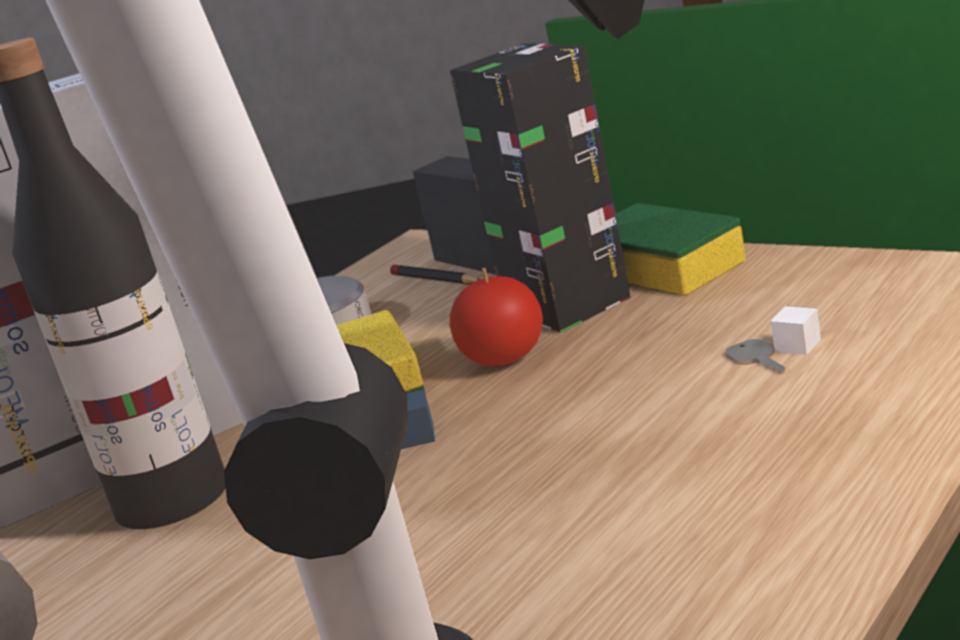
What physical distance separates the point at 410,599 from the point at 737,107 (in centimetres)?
90.5

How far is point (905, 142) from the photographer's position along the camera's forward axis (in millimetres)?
1202

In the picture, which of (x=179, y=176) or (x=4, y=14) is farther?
(x=4, y=14)

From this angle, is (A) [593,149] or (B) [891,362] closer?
(B) [891,362]

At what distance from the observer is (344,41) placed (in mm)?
3907

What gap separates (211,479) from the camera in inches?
31.17

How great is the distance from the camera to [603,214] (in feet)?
3.00

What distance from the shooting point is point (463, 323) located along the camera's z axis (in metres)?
0.86

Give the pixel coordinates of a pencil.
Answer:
[432, 274]

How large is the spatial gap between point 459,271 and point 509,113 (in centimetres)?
25.2

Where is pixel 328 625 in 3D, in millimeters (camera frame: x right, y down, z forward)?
(-62, 125, 505)

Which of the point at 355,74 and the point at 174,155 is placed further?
the point at 355,74

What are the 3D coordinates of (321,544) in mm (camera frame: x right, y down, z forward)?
(-61, 86, 473)

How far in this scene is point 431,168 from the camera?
108.5 cm

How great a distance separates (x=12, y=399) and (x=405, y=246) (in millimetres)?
457

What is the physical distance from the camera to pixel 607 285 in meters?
0.93

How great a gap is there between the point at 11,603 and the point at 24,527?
0.29m

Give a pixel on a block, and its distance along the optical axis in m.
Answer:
(795,330), 0.799 m

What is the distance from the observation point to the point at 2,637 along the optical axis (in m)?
0.54
